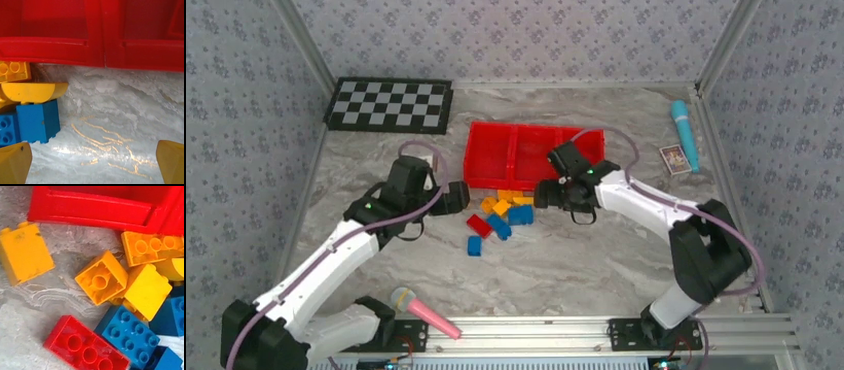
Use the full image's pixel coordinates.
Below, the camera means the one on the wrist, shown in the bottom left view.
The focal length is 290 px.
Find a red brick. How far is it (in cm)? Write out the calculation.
Pixel: (87, 353)
Edge pixels: (76, 369), (100, 336)
Span in the image = sqrt((100 - 76)^2 + (369 - 336)^2) = 41 px
Real span ≈ 3.2 cm
Depth = focal length * real span / span in the image = 290 * 3.2 / 41 = 22.6 cm
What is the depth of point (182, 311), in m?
0.237
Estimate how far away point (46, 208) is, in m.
0.227
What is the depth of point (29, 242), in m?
0.222
